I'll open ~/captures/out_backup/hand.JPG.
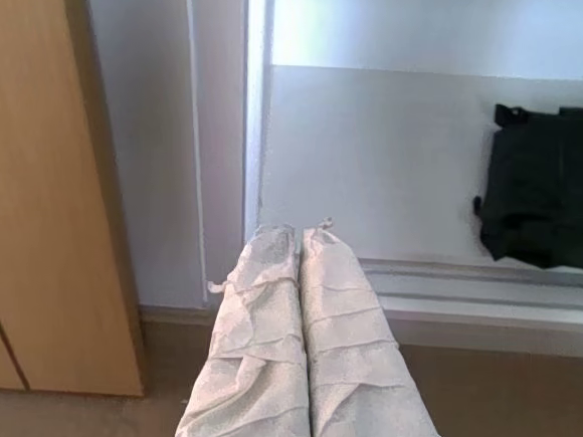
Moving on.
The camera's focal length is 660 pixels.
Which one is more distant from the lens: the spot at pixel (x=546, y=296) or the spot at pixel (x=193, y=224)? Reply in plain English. It would be the spot at pixel (x=546, y=296).
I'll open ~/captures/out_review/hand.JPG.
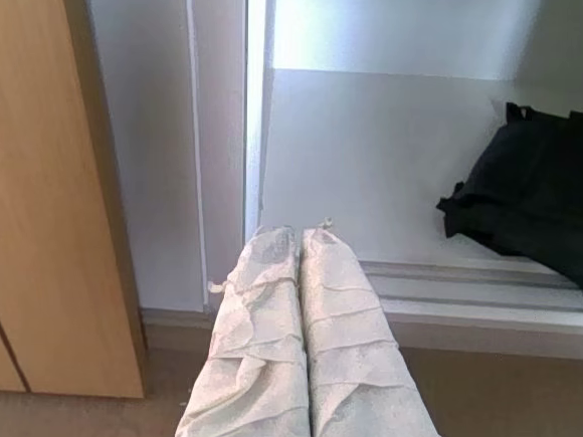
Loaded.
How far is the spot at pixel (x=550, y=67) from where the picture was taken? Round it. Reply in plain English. I'd say 1.31 metres.
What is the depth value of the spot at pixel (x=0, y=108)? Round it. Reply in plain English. About 0.51 metres.
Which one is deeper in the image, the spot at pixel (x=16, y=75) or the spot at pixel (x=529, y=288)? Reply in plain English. The spot at pixel (x=529, y=288), by depth.
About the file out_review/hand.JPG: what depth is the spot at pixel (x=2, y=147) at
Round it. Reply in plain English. The camera is 0.54 metres from the spot at pixel (x=2, y=147).
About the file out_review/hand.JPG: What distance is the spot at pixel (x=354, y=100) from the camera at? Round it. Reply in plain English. That's 1.24 metres.
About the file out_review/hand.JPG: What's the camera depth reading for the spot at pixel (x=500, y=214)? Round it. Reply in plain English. 0.95 metres.
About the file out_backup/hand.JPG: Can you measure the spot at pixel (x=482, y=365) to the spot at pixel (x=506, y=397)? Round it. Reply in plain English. About 0.06 metres, straight-line.
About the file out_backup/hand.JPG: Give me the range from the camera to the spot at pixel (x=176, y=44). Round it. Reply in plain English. Roughly 0.61 metres from the viewpoint.
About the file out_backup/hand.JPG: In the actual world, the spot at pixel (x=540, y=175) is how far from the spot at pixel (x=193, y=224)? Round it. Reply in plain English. About 0.54 metres.
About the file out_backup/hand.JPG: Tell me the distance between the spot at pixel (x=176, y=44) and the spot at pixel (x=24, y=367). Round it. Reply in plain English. Around 0.45 metres.
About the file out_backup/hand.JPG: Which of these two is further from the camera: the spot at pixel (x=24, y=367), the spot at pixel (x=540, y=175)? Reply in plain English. The spot at pixel (x=540, y=175) is deeper.
